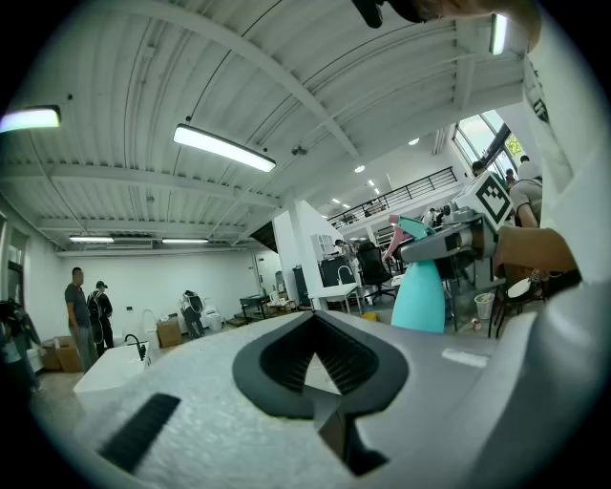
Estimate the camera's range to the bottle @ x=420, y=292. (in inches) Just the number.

6.4

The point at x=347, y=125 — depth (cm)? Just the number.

167.1

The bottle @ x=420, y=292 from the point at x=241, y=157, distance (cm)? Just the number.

190.8

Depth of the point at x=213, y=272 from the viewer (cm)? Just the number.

454.0

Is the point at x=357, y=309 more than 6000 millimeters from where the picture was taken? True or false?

false

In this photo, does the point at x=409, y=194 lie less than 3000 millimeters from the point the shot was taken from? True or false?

false

